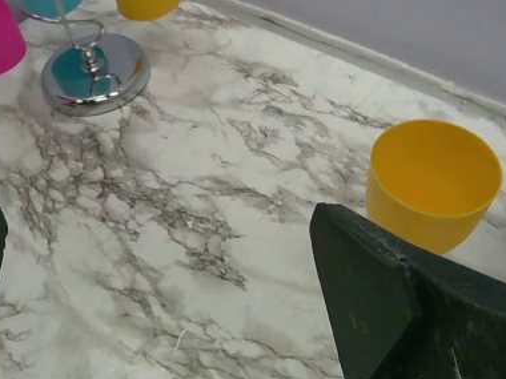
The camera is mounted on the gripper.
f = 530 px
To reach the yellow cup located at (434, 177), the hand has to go right.
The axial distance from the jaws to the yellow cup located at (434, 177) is 0.15 m.
